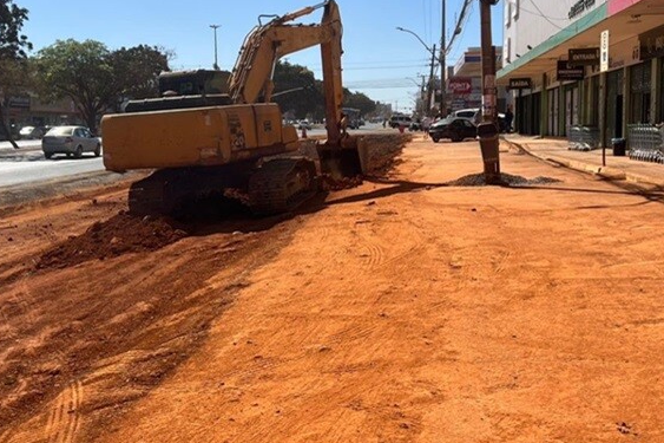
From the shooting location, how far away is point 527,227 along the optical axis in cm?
916

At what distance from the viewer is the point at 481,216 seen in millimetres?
10181

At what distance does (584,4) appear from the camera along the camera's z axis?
26.6 m

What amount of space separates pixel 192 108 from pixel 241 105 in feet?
2.59

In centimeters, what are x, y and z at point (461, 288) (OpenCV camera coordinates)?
(111, 58, 641)

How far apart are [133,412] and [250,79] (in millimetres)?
9352

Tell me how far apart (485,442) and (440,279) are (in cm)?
311

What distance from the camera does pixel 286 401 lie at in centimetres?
428

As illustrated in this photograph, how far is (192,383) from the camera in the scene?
15.1 ft

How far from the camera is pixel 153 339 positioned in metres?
5.55

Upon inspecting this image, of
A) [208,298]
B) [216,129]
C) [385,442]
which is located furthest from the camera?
[216,129]

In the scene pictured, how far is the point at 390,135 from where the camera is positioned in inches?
2172

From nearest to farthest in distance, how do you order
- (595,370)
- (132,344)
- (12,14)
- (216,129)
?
(595,370) < (132,344) < (216,129) < (12,14)

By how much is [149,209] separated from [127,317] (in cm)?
584

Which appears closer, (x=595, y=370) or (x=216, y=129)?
(x=595, y=370)

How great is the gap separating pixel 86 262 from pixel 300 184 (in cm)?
472

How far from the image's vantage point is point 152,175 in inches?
501

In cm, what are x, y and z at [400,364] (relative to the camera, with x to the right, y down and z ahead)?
(43, 92, 476)

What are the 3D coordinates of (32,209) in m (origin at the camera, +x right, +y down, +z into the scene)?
(-6.32, -0.24, 14.70)

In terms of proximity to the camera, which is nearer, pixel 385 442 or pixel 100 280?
pixel 385 442

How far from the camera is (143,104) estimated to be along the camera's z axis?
11.9m

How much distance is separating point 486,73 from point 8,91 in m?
71.6

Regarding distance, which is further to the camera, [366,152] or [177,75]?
[366,152]
